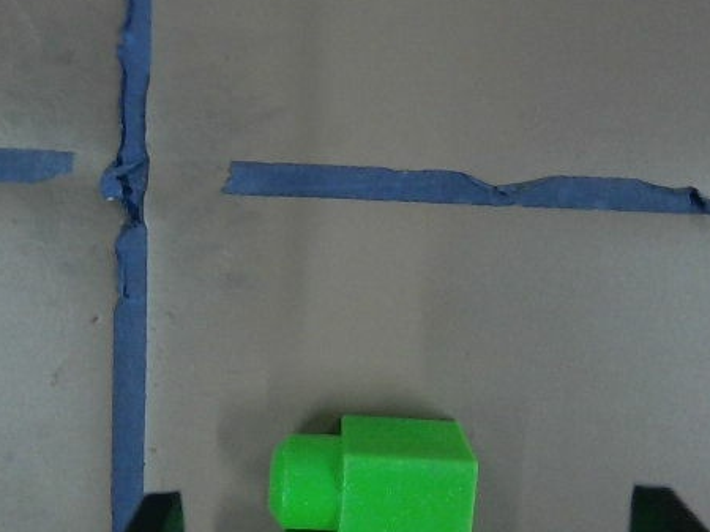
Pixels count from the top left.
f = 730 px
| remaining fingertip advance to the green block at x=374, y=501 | 4 cm. |
